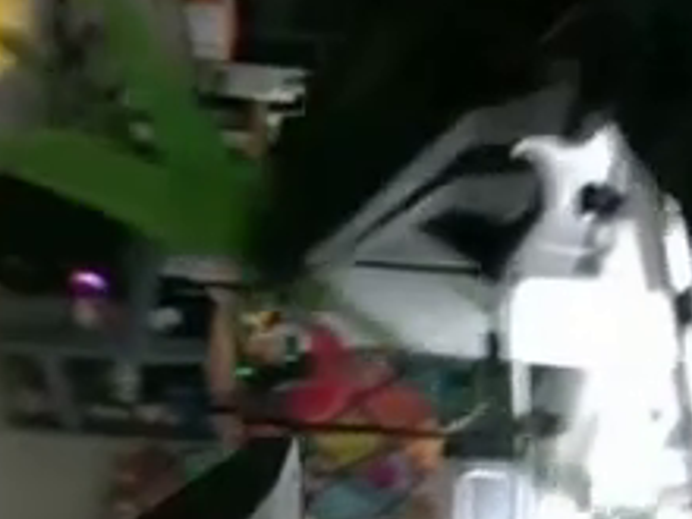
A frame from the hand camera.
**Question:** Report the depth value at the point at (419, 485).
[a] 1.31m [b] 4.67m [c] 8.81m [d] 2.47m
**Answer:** [b] 4.67m

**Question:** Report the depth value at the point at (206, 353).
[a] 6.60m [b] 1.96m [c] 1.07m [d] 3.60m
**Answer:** [d] 3.60m

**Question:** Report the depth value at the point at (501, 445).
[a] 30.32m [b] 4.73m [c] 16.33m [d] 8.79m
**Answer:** [b] 4.73m

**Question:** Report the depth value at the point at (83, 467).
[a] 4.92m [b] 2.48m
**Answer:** [a] 4.92m

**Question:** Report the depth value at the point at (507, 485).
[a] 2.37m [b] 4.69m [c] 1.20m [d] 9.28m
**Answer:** [b] 4.69m

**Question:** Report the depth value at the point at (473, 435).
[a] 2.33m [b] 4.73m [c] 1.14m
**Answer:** [b] 4.73m

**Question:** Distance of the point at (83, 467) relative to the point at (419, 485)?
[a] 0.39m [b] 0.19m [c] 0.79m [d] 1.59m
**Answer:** [d] 1.59m

